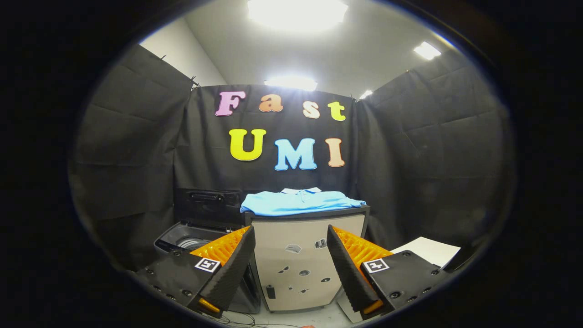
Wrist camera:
Tell me if the spot at pixel <181, 238> is beyond 40 centimetres from the camera. Yes or no?
Answer: Yes.
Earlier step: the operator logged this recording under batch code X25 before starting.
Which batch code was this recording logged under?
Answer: Batch code X25
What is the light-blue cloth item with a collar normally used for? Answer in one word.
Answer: Wearing
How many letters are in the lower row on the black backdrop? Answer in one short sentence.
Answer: There are three letters in the lower row.
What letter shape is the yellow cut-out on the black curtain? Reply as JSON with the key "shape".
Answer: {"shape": "U"}
